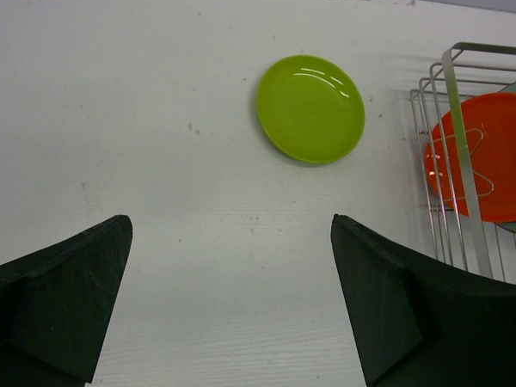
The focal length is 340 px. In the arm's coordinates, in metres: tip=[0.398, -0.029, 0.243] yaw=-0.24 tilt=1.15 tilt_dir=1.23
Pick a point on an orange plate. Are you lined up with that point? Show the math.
Orange plate: at (488, 113)
Going straight down, the gripper lands at: (192, 253)
Error right in the image: about 0.332 m
Error up in the image: about 0.156 m
Image right, in the arm's axes = (cos(yaw), sin(yaw)) = (cos(-0.24), sin(-0.24)) = (0.971, -0.238)
Image up, in the arm's axes = (-sin(yaw), cos(yaw)) = (0.238, 0.971)
Move = error right * image right + error up * image up = 0.332 * (0.971, -0.238) + 0.156 * (0.238, 0.971) = (0.359, 0.072) m
Goal = tip + move = (0.398, -0.029) + (0.359, 0.072) = (0.757, 0.043) m
Distance to move = sqrt(0.359^2 + 0.072^2) = 0.366 m
Lined up (within 0.02 m)? 0.366 >= 0.02, so no
